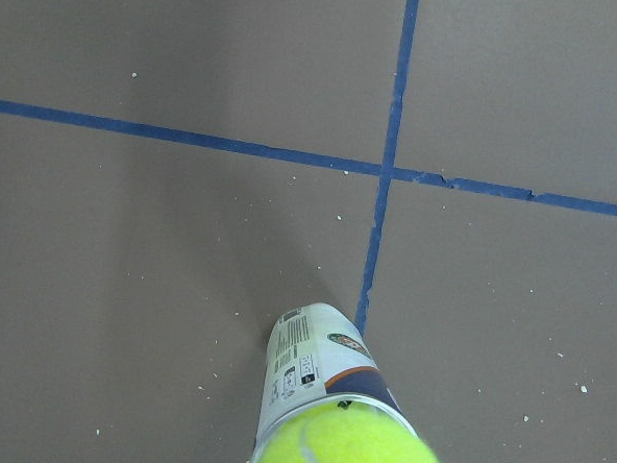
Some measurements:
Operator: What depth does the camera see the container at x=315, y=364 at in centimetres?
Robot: About 24.8cm.
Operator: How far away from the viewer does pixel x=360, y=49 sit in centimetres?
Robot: About 39.4cm.
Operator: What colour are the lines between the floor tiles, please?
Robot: Blue
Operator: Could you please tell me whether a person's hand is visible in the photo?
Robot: No, none is visible
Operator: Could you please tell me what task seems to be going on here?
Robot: Handling a ball and a container
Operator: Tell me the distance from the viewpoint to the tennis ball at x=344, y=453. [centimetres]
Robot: About 17.2cm.
